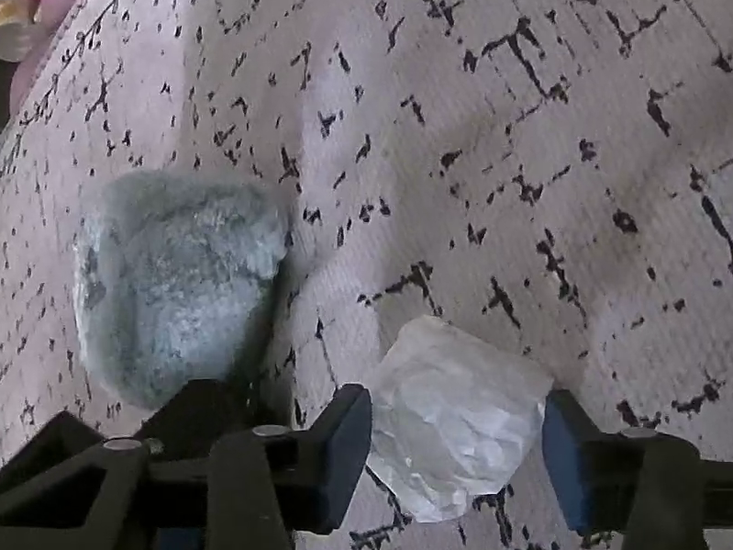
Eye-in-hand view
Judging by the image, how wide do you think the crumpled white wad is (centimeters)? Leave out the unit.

3.8

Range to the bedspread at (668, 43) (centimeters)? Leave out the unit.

15.8

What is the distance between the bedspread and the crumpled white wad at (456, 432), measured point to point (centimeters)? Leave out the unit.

10.4

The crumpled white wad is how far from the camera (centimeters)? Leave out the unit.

14.0

